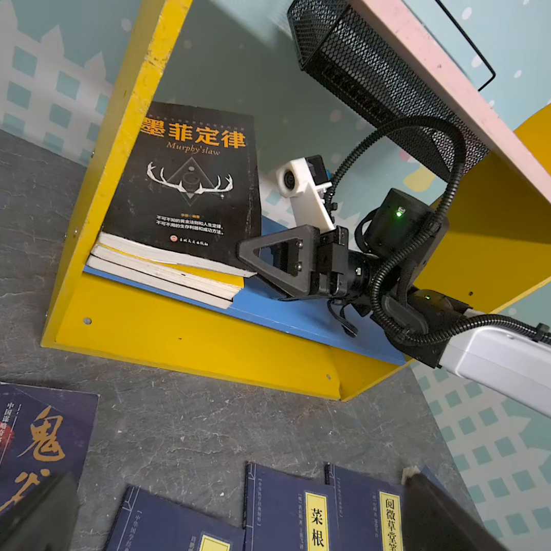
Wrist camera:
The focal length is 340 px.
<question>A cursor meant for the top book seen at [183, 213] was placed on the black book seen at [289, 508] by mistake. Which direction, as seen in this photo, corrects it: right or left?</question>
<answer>left</answer>
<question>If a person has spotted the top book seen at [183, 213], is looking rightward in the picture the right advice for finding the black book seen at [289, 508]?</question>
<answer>yes</answer>
